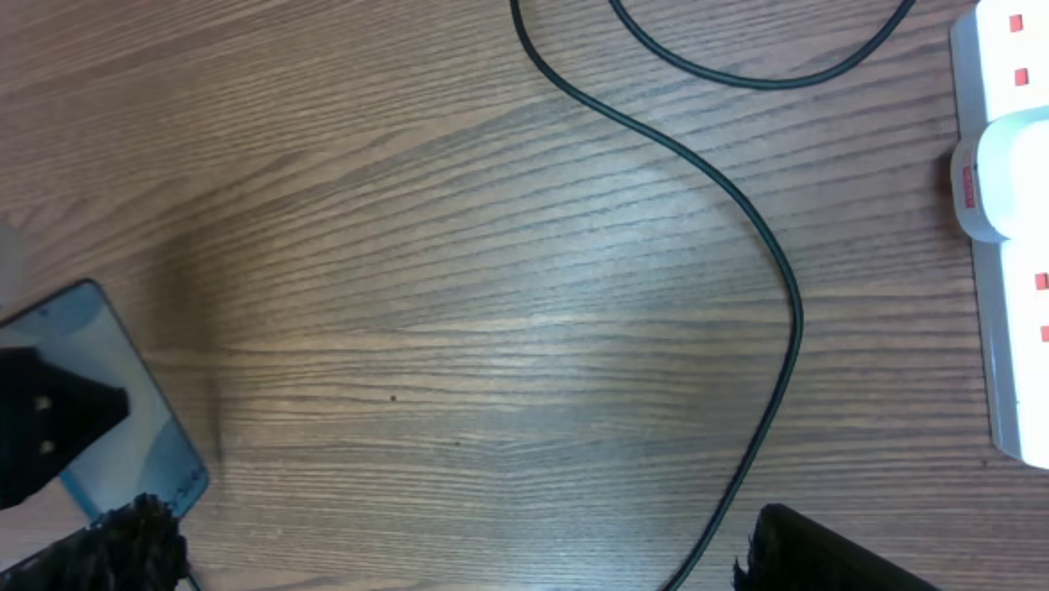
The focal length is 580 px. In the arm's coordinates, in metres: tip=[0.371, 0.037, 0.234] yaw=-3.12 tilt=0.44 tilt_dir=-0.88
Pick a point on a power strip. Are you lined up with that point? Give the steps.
Power strip: at (999, 42)
Spot straight below the gripper: (593, 346)
Error right in the image ≈ 0.166 m
Error up in the image ≈ 0.139 m
Image right, in the arm's axes = (cos(yaw), sin(yaw)) = (cos(-3.12), sin(-3.12)) = (-1.000, -0.022)
Image up, in the arm's axes = (-sin(yaw), cos(yaw)) = (0.022, -1.000)
Move = error right * image right + error up * image up = 0.166 * (-1.000, -0.022) + 0.139 * (0.022, -1.000) = (-0.163, -0.143) m
Target = tip + move = (0.371, 0.037) + (-0.163, -0.143) = (0.208, -0.106) m
Distance to move = sqrt((-0.163)^2 + (-0.143)^2) = 0.217 m
Lined up (within 0.02 m)? 0.217 >= 0.02, so no
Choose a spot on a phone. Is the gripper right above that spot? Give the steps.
Phone: at (144, 459)
Spot straight below the gripper: (593, 346)
Error right in the image ≈ -0.248 m
Error up in the image ≈ -0.069 m
Image right, in the arm's axes = (cos(yaw), sin(yaw)) = (cos(-3.12), sin(-3.12)) = (-1.000, -0.022)
Image up, in the arm's axes = (-sin(yaw), cos(yaw)) = (0.022, -1.000)
Move = error right * image right + error up * image up = -0.248 * (-1.000, -0.022) + (-0.069) * (0.022, -1.000) = (0.246, 0.074) m
Target = tip + move = (0.371, 0.037) + (0.246, 0.074) = (0.617, 0.111) m
Distance to move = sqrt(0.246^2 + 0.074^2) = 0.257 m
Lined up (within 0.02 m)? 0.257 >= 0.02, so no
